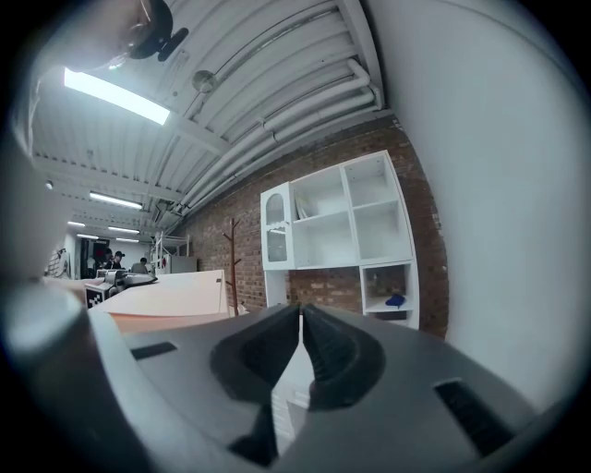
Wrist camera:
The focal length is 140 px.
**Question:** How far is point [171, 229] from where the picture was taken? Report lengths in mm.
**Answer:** That's 3582 mm.

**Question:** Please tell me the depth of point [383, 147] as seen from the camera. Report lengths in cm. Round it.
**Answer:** Roughly 98 cm from the viewpoint.

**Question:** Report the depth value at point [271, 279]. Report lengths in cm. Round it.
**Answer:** 107 cm or so.

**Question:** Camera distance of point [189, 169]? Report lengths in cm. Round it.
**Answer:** Around 195 cm.

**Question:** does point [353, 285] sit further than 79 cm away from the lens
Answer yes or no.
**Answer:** Yes

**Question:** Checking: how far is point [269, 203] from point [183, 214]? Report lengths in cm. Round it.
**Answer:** Just about 294 cm.

